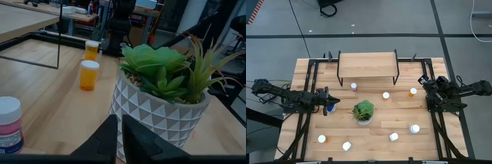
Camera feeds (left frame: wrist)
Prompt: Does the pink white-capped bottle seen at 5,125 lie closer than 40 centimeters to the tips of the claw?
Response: Yes.

